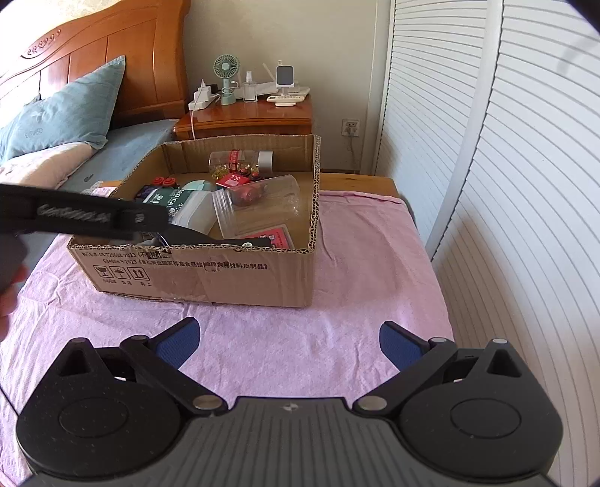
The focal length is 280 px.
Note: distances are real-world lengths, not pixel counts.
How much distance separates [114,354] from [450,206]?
63.7cm

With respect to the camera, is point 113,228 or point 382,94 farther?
point 382,94

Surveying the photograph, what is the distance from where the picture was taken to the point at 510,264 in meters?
0.344

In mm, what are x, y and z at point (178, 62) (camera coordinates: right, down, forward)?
(-440, -768, 836)

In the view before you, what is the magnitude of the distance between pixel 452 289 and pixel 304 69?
1.064 meters

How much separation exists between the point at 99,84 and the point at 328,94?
3.285ft

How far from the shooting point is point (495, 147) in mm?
356

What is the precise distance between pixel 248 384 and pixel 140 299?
15.4 centimetres

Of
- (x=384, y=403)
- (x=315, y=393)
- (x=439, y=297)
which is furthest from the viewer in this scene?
(x=439, y=297)

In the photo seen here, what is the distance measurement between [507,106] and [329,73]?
950mm

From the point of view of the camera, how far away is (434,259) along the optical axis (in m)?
0.633

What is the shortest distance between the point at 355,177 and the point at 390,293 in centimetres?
23.5

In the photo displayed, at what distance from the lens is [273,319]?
0.258 m

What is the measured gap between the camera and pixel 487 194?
401 millimetres

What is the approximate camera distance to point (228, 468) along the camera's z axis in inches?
1.46

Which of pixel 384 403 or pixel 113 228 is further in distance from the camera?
pixel 113 228

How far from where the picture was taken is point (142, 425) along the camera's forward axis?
1.73 inches

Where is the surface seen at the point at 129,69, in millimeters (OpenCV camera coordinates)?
(-667, -785, 820)

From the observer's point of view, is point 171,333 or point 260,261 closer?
point 171,333

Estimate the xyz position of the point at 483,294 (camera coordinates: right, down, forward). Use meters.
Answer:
(0.352, 0.067, 0.419)

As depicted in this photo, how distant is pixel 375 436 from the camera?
0.045 meters

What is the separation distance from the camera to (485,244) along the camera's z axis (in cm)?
41.6

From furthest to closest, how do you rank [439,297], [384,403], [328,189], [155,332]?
[328,189] > [439,297] > [155,332] > [384,403]
